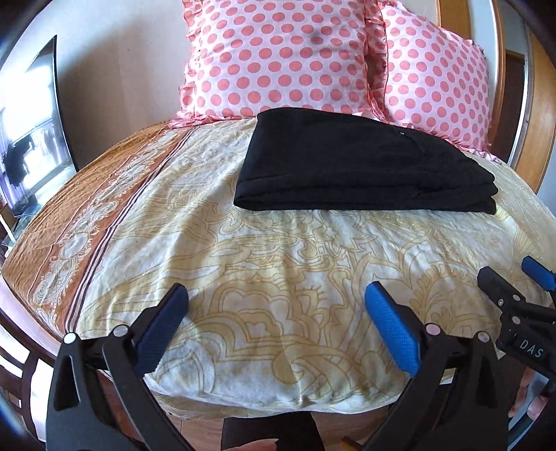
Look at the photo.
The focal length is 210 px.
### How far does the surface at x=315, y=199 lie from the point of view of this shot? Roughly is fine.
Approximately 16 centimetres.

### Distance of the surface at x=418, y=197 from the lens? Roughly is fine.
About 16 centimetres from the camera.

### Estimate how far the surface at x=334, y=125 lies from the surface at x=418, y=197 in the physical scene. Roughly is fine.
Around 16 centimetres.

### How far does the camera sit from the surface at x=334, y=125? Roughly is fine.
The camera is 26 centimetres from the surface at x=334, y=125.

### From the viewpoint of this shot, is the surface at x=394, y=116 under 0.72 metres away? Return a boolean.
True

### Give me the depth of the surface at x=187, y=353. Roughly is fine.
Close to 9 centimetres.

